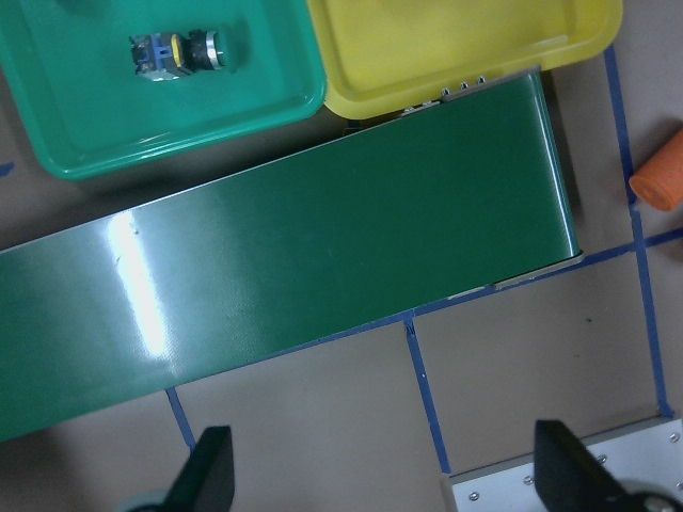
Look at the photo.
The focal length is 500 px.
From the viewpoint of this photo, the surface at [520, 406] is 52 cm away.
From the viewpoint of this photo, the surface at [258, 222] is 39 cm away.
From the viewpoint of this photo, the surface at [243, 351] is 41 cm away.
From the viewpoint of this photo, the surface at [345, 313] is 41 cm away.
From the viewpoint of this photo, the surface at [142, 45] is 39 cm away.
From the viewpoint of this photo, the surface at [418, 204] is 39 cm away.
